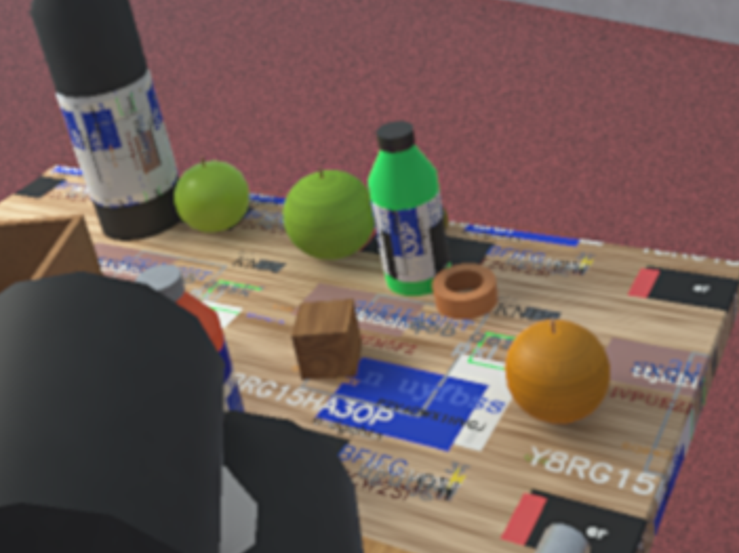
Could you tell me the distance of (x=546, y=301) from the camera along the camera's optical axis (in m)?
0.83

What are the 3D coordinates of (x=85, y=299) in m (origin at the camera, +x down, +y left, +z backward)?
(0.007, 0.096, -0.354)

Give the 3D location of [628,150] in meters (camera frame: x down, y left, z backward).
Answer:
(-0.328, -0.672, -2.651)

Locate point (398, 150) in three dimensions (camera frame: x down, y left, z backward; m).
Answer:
(-0.099, -0.024, -0.802)

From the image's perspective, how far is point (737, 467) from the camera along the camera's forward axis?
171.6 centimetres

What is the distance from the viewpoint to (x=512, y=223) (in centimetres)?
244.5

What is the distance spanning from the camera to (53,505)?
0.905ft

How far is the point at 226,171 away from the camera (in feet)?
3.21

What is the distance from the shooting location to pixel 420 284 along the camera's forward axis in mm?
856

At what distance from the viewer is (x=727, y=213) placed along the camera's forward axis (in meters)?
2.33

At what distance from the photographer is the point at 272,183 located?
110.64 inches

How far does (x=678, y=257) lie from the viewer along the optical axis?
2.784 feet
